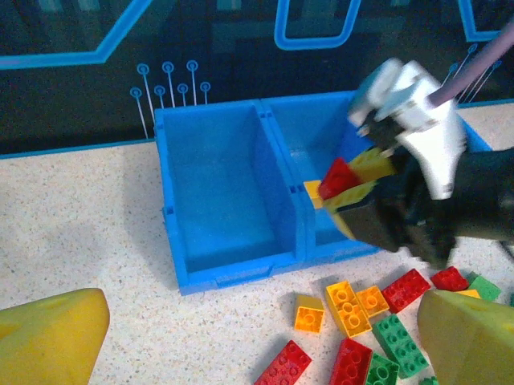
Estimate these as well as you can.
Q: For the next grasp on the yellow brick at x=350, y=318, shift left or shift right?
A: right
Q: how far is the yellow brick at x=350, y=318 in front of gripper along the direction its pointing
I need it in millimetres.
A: 203 mm
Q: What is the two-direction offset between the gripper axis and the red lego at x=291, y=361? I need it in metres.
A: 0.035 m right, then 0.251 m down
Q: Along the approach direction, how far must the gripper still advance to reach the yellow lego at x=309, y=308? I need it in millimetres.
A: 201 mm
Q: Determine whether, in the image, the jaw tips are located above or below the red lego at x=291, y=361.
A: above
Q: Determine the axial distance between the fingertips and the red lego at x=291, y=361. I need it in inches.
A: 6.1 in
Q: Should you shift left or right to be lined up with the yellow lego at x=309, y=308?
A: right
